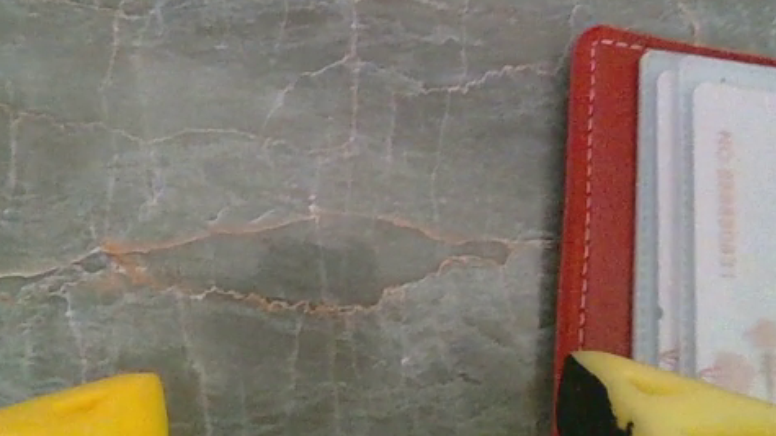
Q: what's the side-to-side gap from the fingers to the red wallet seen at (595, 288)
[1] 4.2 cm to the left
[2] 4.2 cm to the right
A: [2]
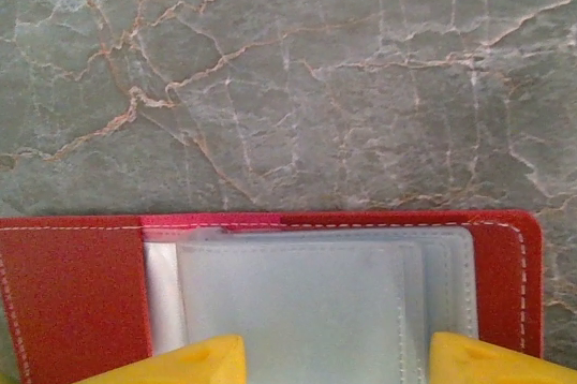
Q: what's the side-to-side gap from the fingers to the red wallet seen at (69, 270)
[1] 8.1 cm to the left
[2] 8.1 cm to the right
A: [1]
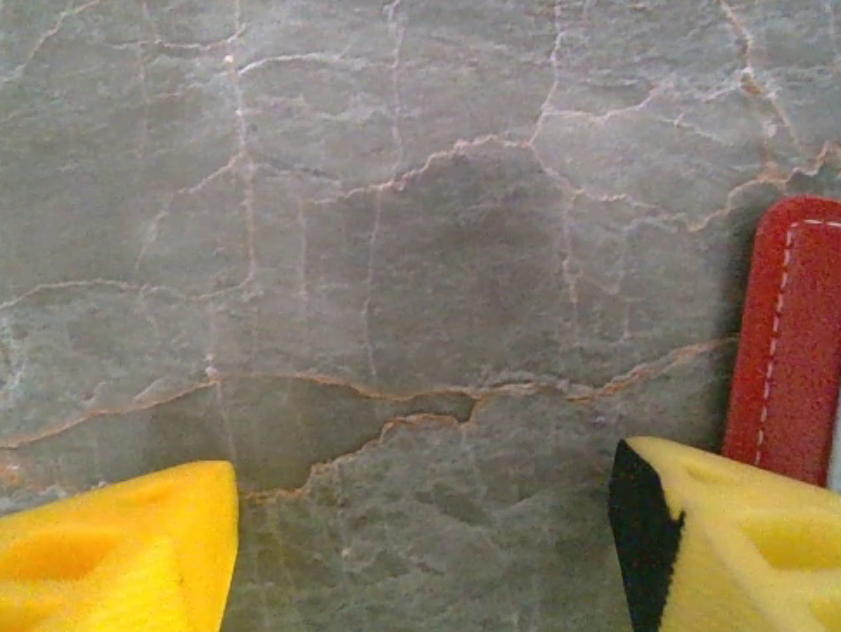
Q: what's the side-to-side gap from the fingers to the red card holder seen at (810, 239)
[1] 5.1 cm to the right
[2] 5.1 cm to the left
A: [1]
